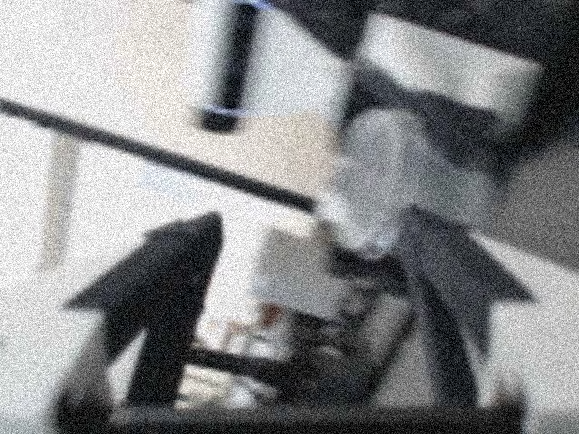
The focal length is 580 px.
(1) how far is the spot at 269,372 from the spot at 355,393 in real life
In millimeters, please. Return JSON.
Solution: {"result_mm": 126}
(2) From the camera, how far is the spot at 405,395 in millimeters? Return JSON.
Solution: {"result_mm": 688}
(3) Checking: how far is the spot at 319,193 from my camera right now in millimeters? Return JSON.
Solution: {"result_mm": 902}
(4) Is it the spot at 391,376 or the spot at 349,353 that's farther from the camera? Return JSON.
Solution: {"result": "spot at 349,353"}
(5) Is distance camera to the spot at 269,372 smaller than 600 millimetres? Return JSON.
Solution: {"result": false}
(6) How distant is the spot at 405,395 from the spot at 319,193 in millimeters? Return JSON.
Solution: {"result_mm": 344}
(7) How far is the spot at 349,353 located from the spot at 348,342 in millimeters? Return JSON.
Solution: {"result_mm": 27}
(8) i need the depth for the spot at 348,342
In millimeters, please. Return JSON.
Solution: {"result_mm": 900}
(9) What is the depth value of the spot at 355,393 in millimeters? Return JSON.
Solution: {"result_mm": 817}
